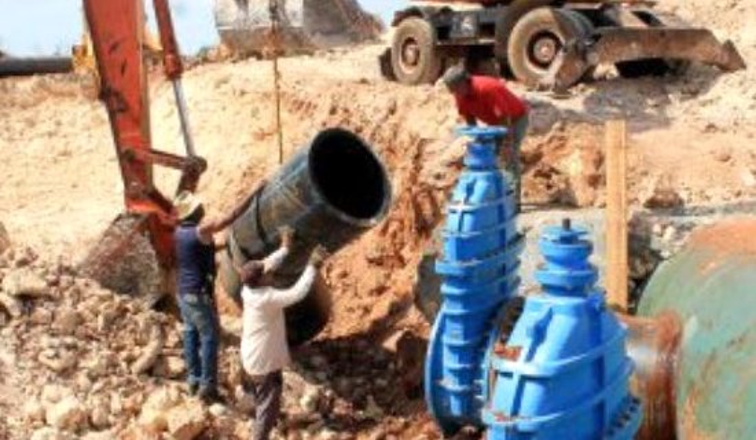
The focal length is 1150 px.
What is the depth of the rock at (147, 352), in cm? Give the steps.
Edge pixels: (160, 326), (135, 374)
True size ≈ 34.7 cm
Apparent size = √((160 - 135)² + (374 - 326)²) = 54 px
Distance from the camera = focal length · true size / apparent size = 1150 · 34.7 / 54 = 739.0 cm
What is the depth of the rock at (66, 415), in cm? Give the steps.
Edge pixels: (45, 413), (87, 413)
True size ≈ 23.7 cm
Apparent size = 87 - 45 = 42 px
Distance from the camera = focal length · true size / apparent size = 1150 · 23.7 / 42 = 648.9 cm
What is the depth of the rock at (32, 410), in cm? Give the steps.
Edge pixels: (34, 398), (34, 421)
True size ≈ 13.1 cm
Apparent size = 421 - 398 = 23 px
Distance from the camera = focal length · true size / apparent size = 1150 · 13.1 / 23 = 655.0 cm
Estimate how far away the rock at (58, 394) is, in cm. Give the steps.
Edge pixels: (40, 393), (72, 393)
True size ≈ 18.5 cm
Apparent size = 72 - 40 = 32 px
Distance from the camera = focal length · true size / apparent size = 1150 · 18.5 / 32 = 664.8 cm
